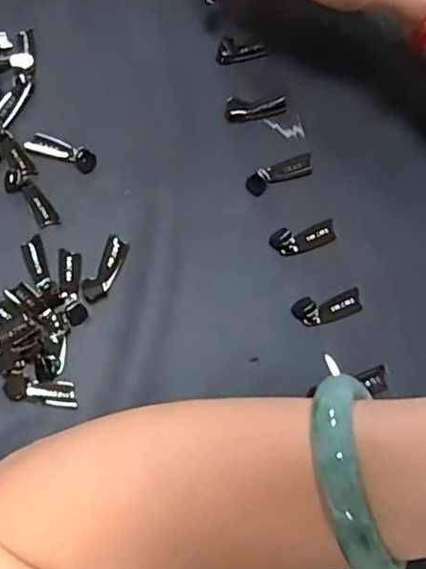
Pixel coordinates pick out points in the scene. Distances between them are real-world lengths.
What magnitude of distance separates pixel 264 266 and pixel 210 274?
3.1 cm

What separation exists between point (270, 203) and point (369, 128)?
0.253 feet

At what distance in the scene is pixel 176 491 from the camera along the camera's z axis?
202 millimetres

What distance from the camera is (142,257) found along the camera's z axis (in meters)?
0.324

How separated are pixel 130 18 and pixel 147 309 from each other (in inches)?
7.69

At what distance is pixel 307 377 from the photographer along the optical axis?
317 millimetres

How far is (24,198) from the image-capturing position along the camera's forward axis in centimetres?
32.7

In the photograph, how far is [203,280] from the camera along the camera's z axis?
0.324 metres

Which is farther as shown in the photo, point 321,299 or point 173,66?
point 173,66

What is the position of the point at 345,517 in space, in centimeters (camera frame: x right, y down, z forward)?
(3.8, 6.8, 18.3)

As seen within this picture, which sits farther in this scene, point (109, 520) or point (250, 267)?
point (250, 267)

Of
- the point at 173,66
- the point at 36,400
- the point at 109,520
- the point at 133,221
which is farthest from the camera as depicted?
the point at 173,66

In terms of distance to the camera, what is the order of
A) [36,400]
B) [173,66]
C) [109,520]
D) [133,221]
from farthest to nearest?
[173,66], [133,221], [36,400], [109,520]

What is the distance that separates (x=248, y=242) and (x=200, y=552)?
6.86 inches

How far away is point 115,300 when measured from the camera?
1.037 ft

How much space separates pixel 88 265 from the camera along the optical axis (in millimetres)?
319

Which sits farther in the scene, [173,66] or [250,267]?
[173,66]

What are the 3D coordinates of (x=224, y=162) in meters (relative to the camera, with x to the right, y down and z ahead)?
(0.007, -0.073, 0.348)

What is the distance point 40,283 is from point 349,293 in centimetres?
16.8

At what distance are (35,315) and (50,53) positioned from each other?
168 mm

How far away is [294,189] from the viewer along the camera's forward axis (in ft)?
1.129

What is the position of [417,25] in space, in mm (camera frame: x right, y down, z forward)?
(104, -133, 304)

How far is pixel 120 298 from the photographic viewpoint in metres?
0.317
